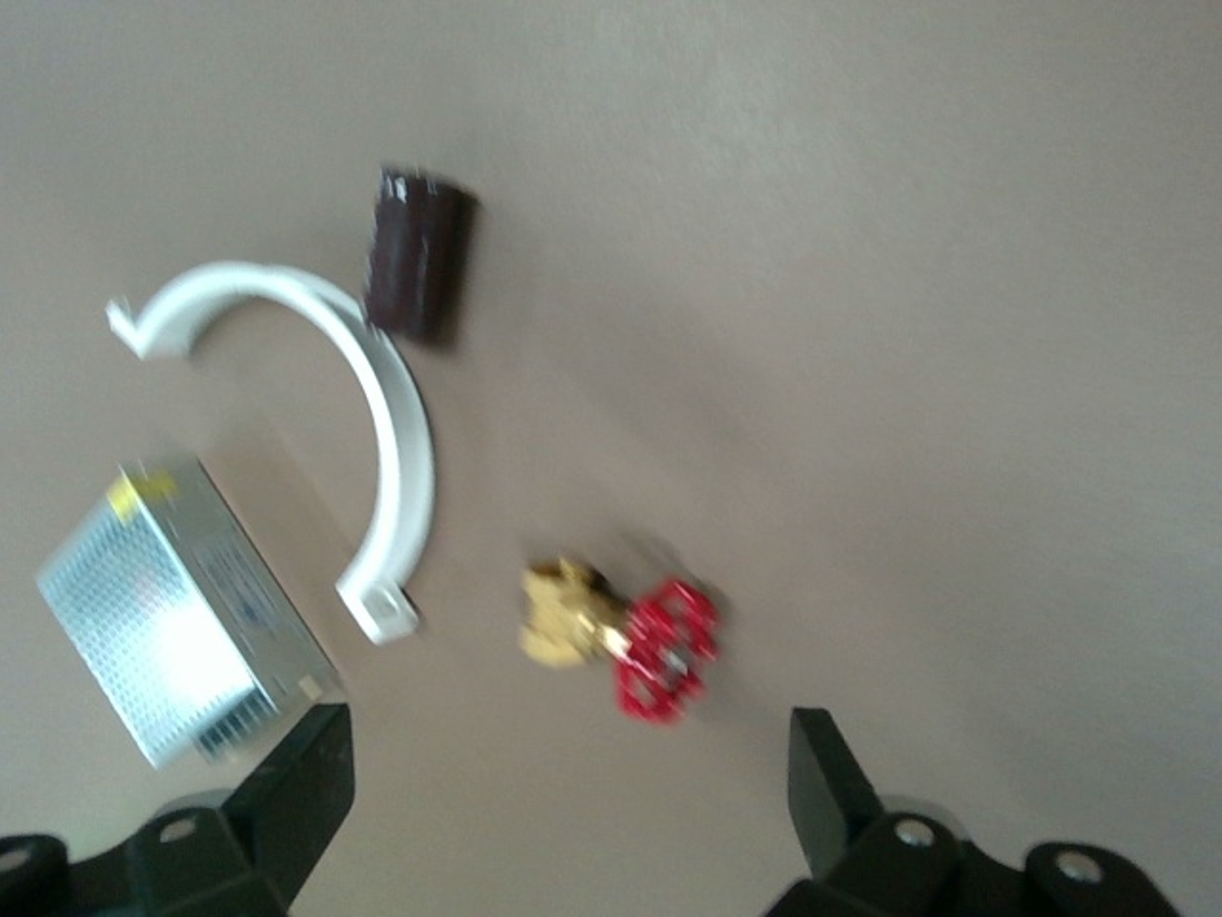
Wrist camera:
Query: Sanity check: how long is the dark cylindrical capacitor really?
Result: 6.1 centimetres
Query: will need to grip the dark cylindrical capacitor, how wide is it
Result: 3.7 centimetres
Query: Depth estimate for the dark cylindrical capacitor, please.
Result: 27.6 centimetres
